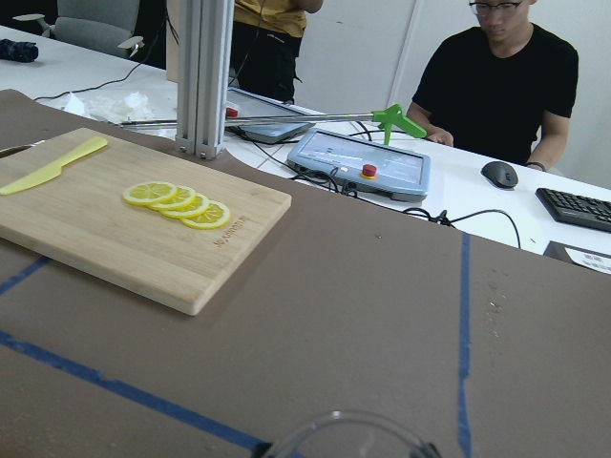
> Which has more distance from the camera: the point at 487,180 or the point at 319,236? Tell me briefly.
Probably the point at 487,180.
> i need the depth for the point at 431,115
Answer in cm. Tell me briefly.
Around 152.1 cm.
> At what distance from the camera does the point at 275,406 appear? Answer in cm. Answer in a sentence.
The depth is 32.8 cm.
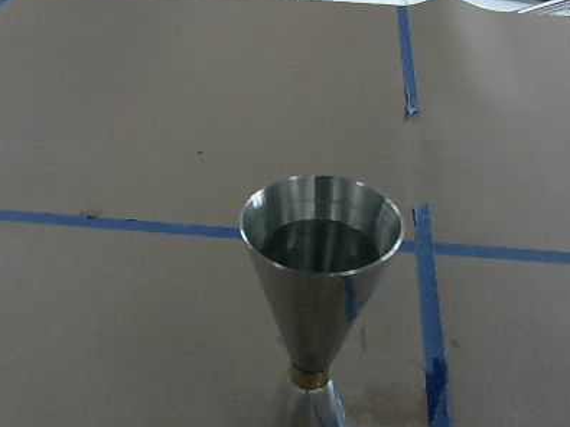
> Which has more distance from the camera: the point at 513,368 or the point at 90,240? Tell me briefly.
Probably the point at 90,240.
> i need the depth for the point at 494,6
Answer in cm. Tell me briefly.
Around 100.2 cm.
> At what distance from the camera does the point at 185,82 appear? Answer in cm. Answer in a sentence.
The depth is 53.2 cm.
